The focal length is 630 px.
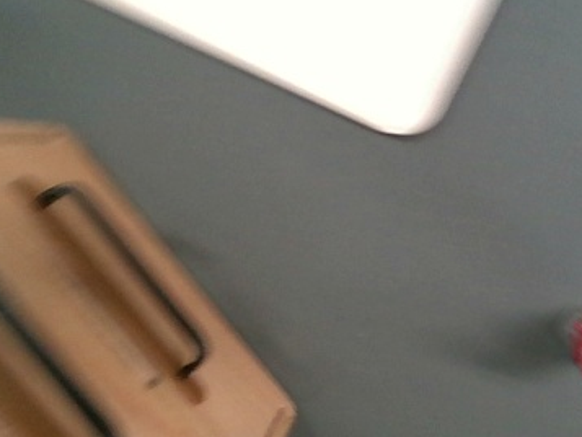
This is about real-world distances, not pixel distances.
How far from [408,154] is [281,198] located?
0.398ft

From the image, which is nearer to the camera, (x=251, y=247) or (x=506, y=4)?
(x=506, y=4)

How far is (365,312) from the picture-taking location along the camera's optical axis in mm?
576

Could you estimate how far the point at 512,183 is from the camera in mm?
536

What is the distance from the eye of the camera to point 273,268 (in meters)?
0.588

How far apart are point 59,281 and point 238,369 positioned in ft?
0.623

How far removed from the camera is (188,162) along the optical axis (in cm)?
59.0

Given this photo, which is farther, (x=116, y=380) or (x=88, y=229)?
(x=88, y=229)

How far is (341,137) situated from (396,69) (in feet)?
0.248

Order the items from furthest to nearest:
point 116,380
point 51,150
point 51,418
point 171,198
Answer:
point 171,198
point 51,150
point 116,380
point 51,418

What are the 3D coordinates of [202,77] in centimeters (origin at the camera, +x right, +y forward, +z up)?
(-7.7, 57.7, 12.5)

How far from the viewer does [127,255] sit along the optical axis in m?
0.500

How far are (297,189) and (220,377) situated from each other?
17.8 cm

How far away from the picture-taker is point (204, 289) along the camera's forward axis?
23.79 inches

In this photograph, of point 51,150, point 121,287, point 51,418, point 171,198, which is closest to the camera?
point 51,418

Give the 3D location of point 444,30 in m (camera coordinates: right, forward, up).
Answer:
(0.130, 0.531, 0.159)

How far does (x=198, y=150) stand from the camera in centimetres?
58.7

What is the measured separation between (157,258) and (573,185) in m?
0.373

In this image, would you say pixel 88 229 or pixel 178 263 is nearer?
pixel 88 229

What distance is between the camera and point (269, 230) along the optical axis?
1.917 feet

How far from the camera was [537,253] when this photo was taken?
539 mm

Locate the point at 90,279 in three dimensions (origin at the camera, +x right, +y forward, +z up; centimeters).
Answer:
(-14.5, 47.0, -4.5)

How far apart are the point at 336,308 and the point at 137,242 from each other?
0.619ft
